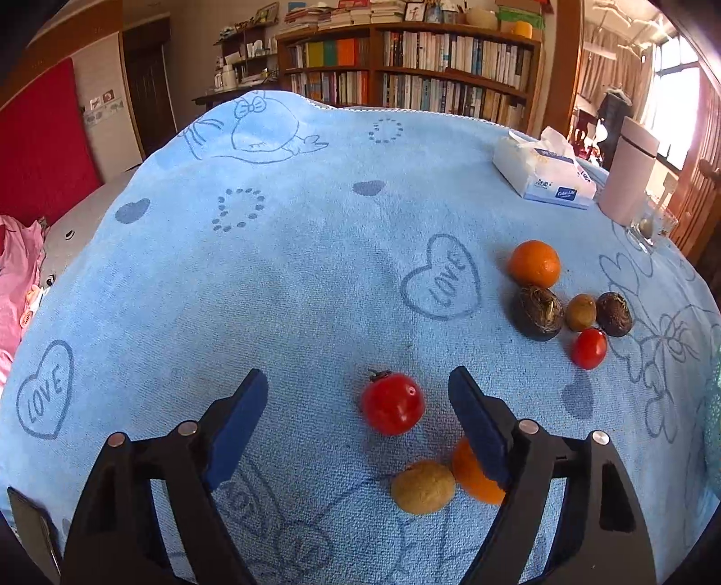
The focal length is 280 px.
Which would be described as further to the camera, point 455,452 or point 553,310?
point 553,310

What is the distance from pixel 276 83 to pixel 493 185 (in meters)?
1.987

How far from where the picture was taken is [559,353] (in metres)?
0.147

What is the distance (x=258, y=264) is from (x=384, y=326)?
3.93 inches

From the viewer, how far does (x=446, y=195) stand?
249 mm

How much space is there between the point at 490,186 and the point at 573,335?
0.190m

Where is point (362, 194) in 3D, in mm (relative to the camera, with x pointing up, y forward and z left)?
(95, 245, -4)

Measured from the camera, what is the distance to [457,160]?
304 millimetres

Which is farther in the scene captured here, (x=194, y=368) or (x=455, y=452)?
(x=194, y=368)

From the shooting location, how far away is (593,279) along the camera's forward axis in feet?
0.607

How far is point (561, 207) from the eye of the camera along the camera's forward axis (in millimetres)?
257

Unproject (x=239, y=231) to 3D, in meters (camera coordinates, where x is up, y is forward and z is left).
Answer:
(0.053, 0.208, 0.096)

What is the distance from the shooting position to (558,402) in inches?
4.97

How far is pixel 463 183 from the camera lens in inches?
10.54

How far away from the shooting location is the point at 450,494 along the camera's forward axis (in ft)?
0.290

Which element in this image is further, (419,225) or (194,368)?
(419,225)

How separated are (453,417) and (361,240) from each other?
0.454 ft

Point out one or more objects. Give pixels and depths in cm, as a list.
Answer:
- cherry tomato (392, 410): 11.1 cm
